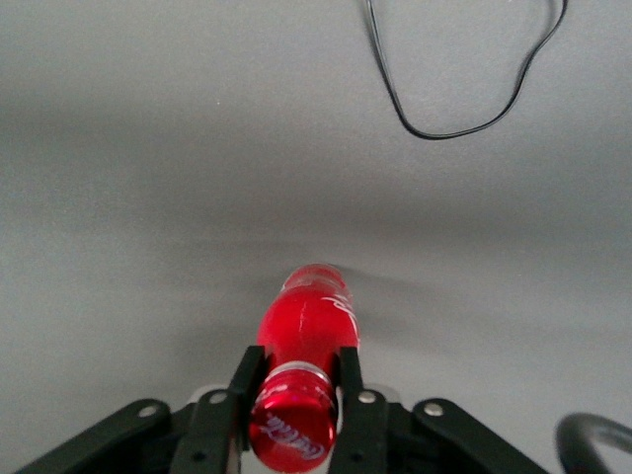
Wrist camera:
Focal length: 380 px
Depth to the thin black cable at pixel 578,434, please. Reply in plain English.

About 29.7 centimeters.

